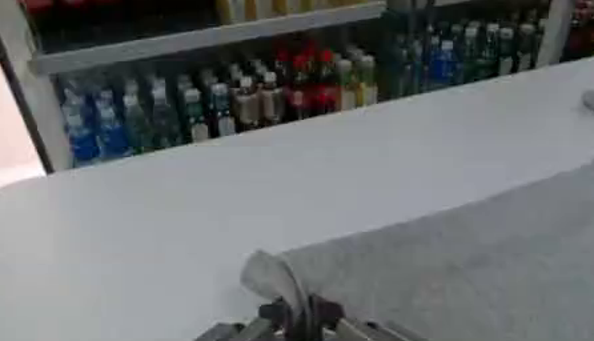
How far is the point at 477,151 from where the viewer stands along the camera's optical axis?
36.5cm

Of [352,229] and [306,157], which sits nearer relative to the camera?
[352,229]

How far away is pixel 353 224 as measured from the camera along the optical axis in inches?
11.46

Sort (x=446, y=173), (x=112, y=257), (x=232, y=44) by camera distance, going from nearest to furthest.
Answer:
(x=112, y=257) → (x=446, y=173) → (x=232, y=44)

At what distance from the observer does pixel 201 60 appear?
50.61 inches

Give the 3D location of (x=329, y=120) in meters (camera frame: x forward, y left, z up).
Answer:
(0.430, -0.030, 0.047)

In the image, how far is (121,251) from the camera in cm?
27.9

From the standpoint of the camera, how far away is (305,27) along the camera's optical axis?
1157mm

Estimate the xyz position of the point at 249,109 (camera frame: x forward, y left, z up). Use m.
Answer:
(1.185, 0.128, 0.160)

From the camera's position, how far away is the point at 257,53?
4.335 feet

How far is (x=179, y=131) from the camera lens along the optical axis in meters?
1.15

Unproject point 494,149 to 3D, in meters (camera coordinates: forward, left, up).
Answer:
(0.365, -0.159, 0.016)

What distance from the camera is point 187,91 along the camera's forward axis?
1.14 m

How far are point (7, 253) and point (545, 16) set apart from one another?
167.1 centimetres

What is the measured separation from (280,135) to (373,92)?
0.96 meters

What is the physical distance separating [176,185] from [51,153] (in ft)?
2.61

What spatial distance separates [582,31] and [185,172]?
162.7cm

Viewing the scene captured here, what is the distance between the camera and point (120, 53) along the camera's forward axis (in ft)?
3.30

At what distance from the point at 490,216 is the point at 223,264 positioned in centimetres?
16.5

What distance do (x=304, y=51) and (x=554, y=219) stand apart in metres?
1.06

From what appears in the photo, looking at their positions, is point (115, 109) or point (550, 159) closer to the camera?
point (550, 159)

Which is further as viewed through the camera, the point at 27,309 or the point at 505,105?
the point at 505,105

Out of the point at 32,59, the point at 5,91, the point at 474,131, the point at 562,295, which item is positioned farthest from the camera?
the point at 5,91
